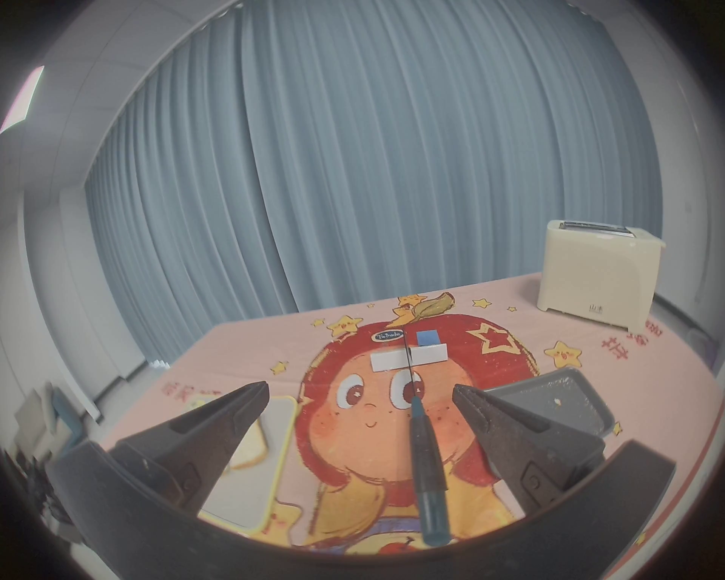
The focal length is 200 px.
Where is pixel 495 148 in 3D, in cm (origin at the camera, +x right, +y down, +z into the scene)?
(62.8, -67.6, 69.1)

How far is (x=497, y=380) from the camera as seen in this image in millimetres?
212

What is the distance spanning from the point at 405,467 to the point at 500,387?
0.142m

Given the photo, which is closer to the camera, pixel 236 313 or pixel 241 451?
pixel 241 451

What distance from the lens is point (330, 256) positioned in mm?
1003

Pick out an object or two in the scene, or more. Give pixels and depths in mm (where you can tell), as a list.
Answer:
- cream toaster [597, 272]
- knife [424, 460]: 112 mm
- grey tray [558, 397]

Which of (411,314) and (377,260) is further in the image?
(377,260)

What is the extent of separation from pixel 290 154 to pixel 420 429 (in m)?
1.081

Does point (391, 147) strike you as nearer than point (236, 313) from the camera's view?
Yes

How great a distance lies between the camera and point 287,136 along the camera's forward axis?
75.0cm

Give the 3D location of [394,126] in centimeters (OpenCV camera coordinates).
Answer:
(13.9, -73.2, 71.1)

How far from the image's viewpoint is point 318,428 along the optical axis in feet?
0.708

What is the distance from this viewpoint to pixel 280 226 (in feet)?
3.041

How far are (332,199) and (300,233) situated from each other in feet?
0.774

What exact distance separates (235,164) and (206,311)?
108.3 centimetres

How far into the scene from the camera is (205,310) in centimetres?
126.1

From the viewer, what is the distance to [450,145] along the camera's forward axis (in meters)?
0.721

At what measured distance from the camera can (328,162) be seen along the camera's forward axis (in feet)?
2.714
